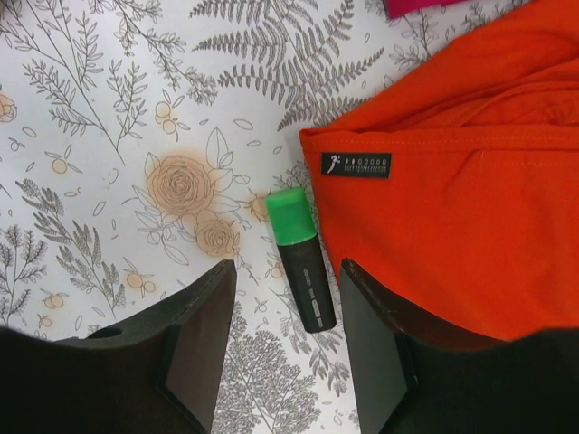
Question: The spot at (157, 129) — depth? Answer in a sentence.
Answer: The scene depth at the spot at (157, 129) is 21.9 cm.

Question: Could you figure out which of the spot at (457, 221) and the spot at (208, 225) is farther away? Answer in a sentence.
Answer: Of the pair the spot at (457, 221) and the spot at (208, 225), the one farther out is the spot at (208, 225).

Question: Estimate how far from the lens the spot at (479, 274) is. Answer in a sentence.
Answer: Along the camera's viewing axis, the spot at (479, 274) is 21.2 cm out.

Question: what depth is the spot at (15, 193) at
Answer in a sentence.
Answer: The camera is separated from the spot at (15, 193) by 22.8 cm.

